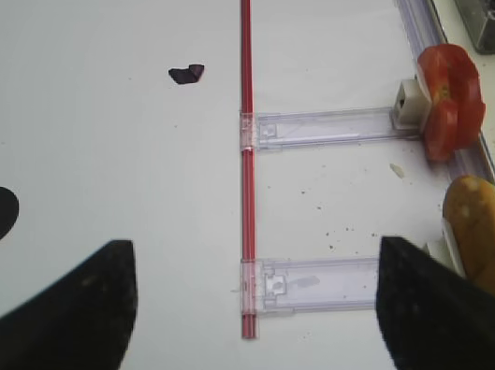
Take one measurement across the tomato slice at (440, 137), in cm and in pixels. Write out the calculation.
True size ≈ 4.6 cm
Edges: (440, 100), (440, 161)
Size in pixels = 161 − 100 = 61 px
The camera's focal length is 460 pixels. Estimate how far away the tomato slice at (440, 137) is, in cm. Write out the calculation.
Distance = focal length × true size / size in pixels = 460 × 4.6 / 61 = 34.7 cm
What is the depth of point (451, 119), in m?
0.331
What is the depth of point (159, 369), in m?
0.309
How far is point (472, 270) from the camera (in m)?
0.269
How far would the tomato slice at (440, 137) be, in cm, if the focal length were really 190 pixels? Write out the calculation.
Distance = focal length × true size / size in pixels = 190 × 4.6 / 61 = 14.3 cm
